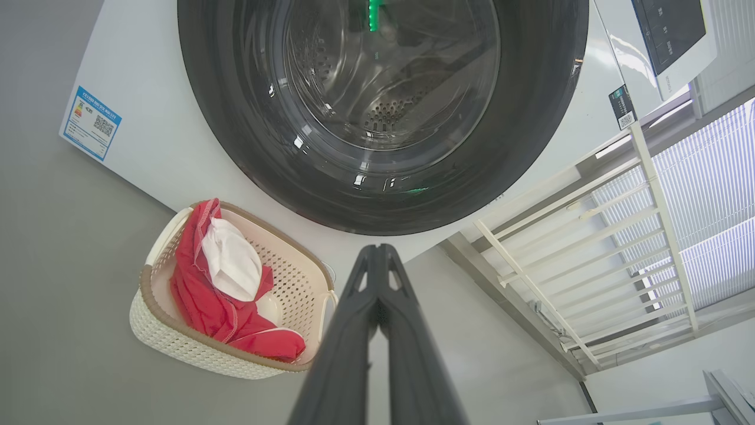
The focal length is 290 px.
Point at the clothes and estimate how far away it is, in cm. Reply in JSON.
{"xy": [219, 295], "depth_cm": 43.1}
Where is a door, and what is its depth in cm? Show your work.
Pixel: (531, 129)
Opposite edges: (205, 118), (562, 118)
Size in pixels = 562 - 205 = 357 px
Real size ~ 47.6 cm
Depth = focal length * real size / size in pixels = 290 * 47.6 / 357 = 38.7 cm
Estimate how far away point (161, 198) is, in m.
0.508
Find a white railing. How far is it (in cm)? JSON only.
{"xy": [590, 248], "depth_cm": 161.1}
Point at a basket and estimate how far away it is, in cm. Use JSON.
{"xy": [171, 342], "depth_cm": 35.6}
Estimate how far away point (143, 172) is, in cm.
47.9
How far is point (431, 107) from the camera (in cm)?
42.7
